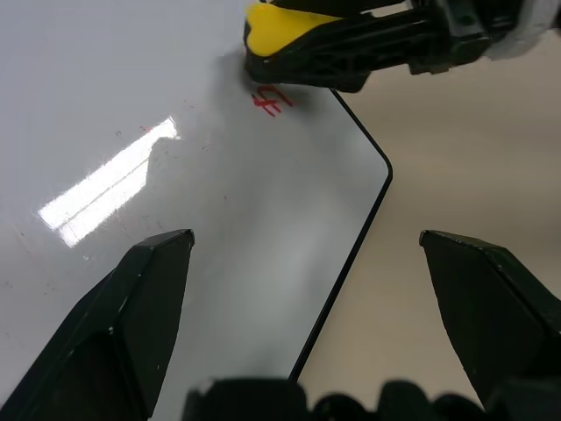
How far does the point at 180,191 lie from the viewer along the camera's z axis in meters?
0.15

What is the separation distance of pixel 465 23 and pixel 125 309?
0.16m

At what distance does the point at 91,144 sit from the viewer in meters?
0.13

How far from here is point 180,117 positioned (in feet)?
0.52

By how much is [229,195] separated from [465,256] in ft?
0.36

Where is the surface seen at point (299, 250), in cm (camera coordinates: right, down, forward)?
(1.0, 2.1, 18.7)

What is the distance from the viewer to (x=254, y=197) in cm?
17.5

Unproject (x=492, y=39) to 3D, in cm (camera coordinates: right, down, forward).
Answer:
(9.2, -7.5, 14.8)

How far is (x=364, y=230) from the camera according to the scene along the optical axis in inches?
8.56

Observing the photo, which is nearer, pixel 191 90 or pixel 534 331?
pixel 534 331

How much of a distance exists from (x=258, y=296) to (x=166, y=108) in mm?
97

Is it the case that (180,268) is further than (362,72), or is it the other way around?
(362,72)

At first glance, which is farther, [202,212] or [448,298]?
[202,212]

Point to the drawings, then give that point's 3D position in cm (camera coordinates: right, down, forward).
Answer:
(270, 102), at (-0.6, -6.1, 19.2)

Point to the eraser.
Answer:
(283,21)

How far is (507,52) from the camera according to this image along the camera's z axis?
0.16m

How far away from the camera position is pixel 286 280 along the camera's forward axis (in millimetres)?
178

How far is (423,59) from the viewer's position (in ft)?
0.51

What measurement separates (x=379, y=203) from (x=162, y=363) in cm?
18.6
